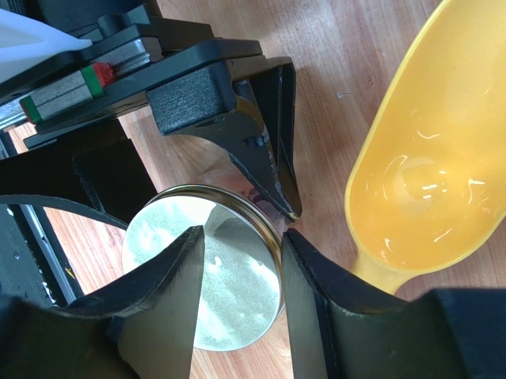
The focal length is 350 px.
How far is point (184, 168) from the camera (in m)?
0.23
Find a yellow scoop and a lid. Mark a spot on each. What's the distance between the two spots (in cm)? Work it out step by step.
Yellow scoop: at (488, 100), depth ≈ 12.8 cm
Lid: at (240, 306), depth ≈ 16.0 cm
Gap in the image plane ≈ 12.5 cm
Depth gap = 16.0 − 12.8 = 3.2 cm
Distance = √(gap in the image plane² + depth gap²) = √(12.5² + 3.2²) = 12.9 cm
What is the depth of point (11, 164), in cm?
14.2
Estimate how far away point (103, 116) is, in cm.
13.0
